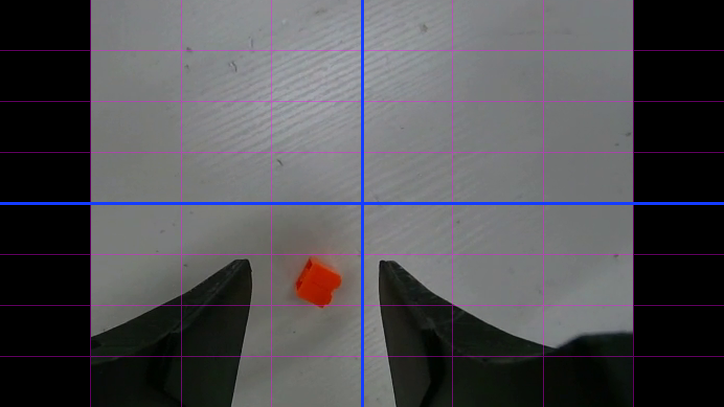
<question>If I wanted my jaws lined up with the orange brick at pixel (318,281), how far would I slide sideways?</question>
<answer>right by 0.002 m</answer>
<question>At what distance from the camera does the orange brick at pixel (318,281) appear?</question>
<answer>0.172 m</answer>
